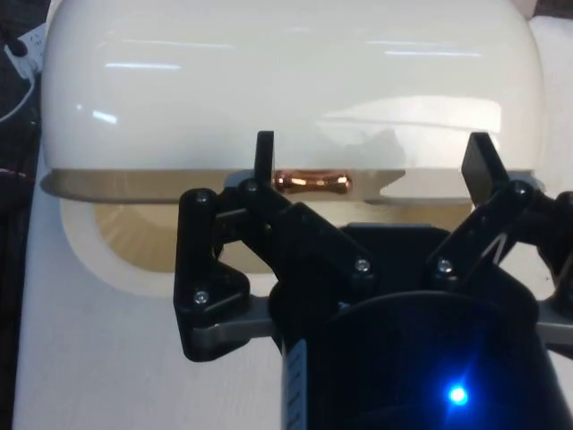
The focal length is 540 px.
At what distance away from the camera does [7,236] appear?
1188 mm

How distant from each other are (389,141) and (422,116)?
0.023m

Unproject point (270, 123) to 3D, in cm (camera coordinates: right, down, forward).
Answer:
(-0.9, -5.4, 29.1)

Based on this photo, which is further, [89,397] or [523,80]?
[89,397]

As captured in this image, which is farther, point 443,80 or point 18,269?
point 18,269

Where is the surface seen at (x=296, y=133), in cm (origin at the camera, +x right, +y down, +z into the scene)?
(0.5, -4.9, 29.3)

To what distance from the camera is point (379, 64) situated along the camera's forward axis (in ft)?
0.979

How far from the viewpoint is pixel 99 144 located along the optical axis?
289 mm

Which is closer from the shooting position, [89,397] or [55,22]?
[55,22]

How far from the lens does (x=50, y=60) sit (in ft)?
1.000

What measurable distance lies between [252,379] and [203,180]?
388mm

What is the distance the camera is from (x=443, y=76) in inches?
11.88

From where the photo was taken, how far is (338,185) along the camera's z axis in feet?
0.969

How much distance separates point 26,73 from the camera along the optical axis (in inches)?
49.79

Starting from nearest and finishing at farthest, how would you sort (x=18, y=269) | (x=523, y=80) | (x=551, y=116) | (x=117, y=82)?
1. (x=117, y=82)
2. (x=523, y=80)
3. (x=551, y=116)
4. (x=18, y=269)

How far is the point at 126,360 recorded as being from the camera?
23.84 inches

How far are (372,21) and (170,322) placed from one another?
408 mm

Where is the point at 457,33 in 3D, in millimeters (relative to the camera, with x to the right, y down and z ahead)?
(94, -107, 307)

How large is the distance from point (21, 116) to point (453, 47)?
1237 millimetres

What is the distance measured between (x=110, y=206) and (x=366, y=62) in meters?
0.282

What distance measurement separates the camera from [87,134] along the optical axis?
290 mm

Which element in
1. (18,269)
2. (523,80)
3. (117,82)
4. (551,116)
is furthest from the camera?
(18,269)

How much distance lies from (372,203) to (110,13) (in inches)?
6.93
